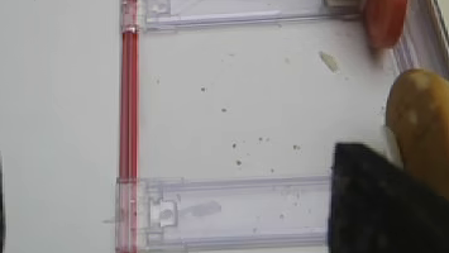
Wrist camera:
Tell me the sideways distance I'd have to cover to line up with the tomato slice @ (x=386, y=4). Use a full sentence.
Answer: To line the gripper up with the tomato slice @ (x=386, y=4), it needs to move 12.5 cm right.
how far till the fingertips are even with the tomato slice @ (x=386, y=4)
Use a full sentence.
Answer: To be level with the tomato slice @ (x=386, y=4), the gripper must still advance 22.3 cm.
